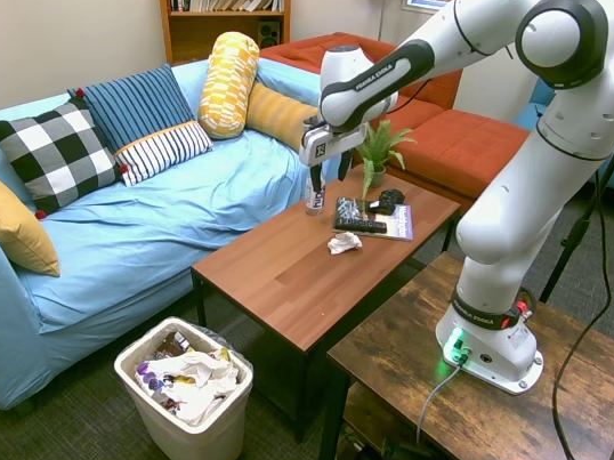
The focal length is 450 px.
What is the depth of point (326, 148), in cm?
106.7
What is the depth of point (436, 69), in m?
0.76
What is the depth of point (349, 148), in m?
1.14
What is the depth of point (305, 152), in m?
1.04
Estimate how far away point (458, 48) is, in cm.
73.0
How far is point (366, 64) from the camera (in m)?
0.94
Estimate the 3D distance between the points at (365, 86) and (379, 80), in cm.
2.9
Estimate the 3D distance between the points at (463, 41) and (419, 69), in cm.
7.7
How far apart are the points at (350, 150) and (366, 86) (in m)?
0.33
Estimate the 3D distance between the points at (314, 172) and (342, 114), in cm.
26.0
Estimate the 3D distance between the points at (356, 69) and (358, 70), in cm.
0.6
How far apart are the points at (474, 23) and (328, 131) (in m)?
0.41
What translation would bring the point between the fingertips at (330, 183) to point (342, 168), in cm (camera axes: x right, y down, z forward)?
3.2, -3.8, 0.0
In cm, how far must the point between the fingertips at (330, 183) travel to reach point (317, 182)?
5.9
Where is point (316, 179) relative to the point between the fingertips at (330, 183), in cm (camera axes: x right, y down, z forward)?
-3.9, -0.5, -4.9
